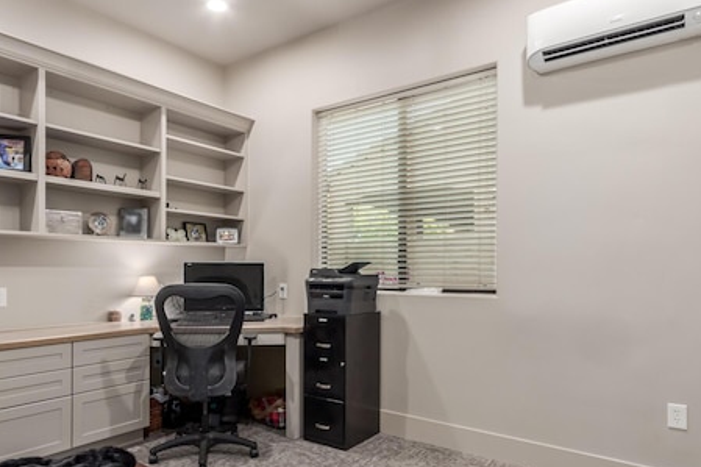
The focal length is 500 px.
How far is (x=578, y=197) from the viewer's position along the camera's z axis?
9.27ft

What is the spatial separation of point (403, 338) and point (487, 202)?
3.46 feet

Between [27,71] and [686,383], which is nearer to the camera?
[686,383]

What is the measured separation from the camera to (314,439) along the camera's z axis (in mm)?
3173

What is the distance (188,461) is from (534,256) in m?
2.36

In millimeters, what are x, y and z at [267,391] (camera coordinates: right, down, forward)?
(-685, 1303, 3954)

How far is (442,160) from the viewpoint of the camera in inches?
135

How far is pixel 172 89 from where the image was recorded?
403 centimetres

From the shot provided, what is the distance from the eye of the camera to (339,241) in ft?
12.7

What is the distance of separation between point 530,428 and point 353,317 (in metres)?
1.22

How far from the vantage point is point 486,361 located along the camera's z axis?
10.0 ft

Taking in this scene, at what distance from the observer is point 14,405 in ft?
8.07

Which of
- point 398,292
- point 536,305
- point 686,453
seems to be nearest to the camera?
point 686,453

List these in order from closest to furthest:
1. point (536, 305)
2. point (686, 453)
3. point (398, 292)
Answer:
1. point (686, 453)
2. point (536, 305)
3. point (398, 292)

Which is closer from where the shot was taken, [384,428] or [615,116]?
[615,116]

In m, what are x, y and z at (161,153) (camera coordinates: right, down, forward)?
(-1.40, -0.58, 3.61)

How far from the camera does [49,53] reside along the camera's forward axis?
9.61 ft

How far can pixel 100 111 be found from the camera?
11.6 feet

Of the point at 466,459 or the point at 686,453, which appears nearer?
the point at 686,453

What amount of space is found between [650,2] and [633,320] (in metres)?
1.54

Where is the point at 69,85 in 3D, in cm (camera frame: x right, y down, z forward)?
(-185, -97, 320)

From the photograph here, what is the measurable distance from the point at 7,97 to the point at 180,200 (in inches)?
55.2

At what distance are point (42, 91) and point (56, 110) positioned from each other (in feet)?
1.28
